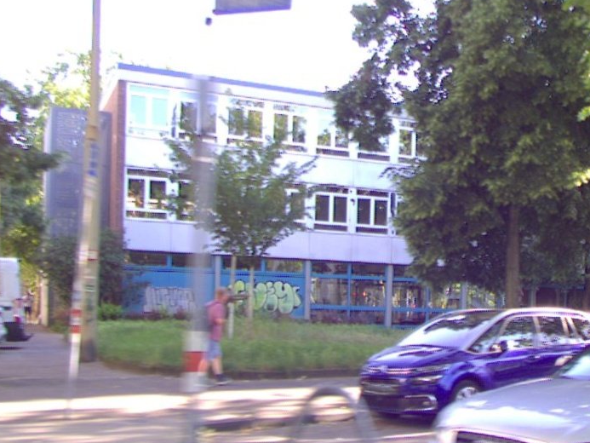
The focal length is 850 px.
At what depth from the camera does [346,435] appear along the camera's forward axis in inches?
400

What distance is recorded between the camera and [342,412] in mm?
12255

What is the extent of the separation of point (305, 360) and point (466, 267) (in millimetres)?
10364

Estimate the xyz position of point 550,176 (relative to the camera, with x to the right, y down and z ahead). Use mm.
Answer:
(6114, -1054, 19827)

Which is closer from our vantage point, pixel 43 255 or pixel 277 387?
pixel 277 387

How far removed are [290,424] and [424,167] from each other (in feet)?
43.4

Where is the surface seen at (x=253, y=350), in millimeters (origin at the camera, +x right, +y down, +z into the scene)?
(-807, 2477, 16937)

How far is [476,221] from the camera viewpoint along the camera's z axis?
70.4 ft

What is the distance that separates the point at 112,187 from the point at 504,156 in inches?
962

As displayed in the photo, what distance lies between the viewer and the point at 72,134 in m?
42.2

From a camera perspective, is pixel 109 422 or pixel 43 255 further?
pixel 43 255

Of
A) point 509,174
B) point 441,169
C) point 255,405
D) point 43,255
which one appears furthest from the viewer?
point 43,255

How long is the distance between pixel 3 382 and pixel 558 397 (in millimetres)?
11279

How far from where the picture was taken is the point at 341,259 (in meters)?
43.7

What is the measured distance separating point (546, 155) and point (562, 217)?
637 centimetres

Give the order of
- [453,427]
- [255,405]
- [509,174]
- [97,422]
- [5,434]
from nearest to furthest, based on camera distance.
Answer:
[453,427]
[5,434]
[97,422]
[255,405]
[509,174]

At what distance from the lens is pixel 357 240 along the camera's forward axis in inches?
1723

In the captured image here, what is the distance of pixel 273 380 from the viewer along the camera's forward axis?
15330mm

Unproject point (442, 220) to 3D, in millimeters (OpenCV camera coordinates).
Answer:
(4337, -56, 24582)

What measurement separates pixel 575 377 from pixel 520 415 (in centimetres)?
90

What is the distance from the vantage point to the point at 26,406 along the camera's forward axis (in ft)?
38.6

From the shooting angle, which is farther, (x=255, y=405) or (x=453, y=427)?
(x=255, y=405)

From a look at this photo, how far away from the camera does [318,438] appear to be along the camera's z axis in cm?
992
